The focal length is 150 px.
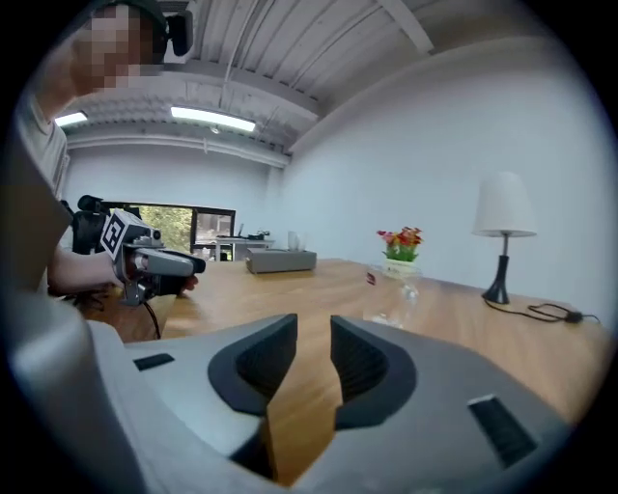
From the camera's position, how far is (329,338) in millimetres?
174

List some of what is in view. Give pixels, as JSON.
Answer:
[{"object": "glass cup", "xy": [394, 307]}]

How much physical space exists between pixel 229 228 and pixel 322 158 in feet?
8.331

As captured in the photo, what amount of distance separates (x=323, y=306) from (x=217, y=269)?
0.374 m

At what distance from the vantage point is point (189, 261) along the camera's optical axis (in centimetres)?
17.0

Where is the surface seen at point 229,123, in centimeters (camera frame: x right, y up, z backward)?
(-115.6, 176.1, -157.8)

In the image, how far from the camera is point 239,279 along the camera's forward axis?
37.5 centimetres

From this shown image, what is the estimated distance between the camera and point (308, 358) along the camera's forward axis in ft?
0.444

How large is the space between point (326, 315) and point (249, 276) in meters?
0.268

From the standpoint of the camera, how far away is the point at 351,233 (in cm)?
145.0

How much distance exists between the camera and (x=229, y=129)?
229.9cm

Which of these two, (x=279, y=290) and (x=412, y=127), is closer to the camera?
(x=279, y=290)

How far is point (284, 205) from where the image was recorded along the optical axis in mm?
2812

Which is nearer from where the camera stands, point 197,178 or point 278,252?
point 278,252

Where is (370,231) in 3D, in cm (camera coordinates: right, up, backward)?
(55.7, 13.6, -127.6)

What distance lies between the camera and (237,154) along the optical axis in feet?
8.395

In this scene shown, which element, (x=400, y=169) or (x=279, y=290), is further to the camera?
(x=400, y=169)

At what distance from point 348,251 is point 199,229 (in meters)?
3.180
